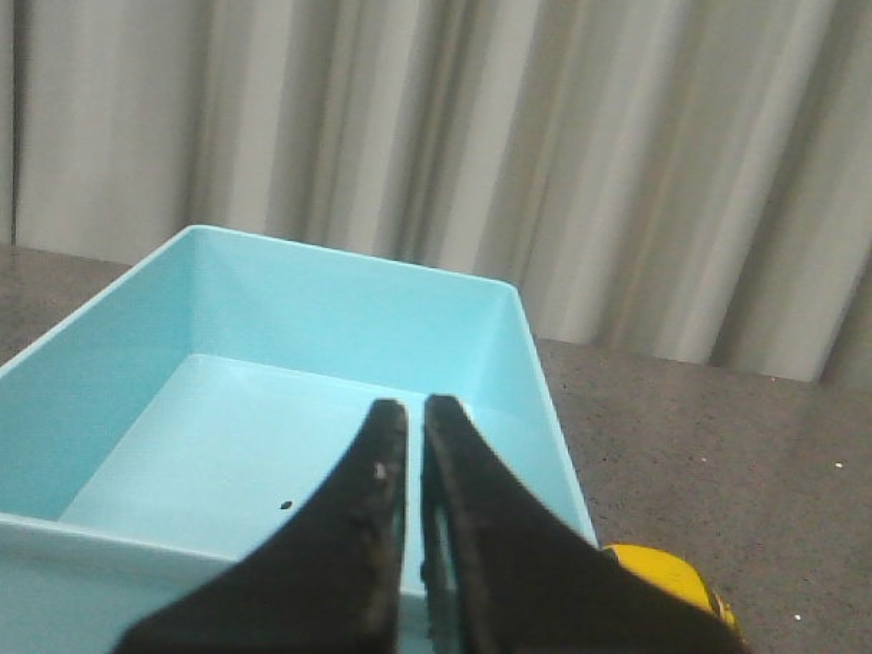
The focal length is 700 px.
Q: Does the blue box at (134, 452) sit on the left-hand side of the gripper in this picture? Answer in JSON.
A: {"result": true}
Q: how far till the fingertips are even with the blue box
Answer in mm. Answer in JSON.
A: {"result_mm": 258}
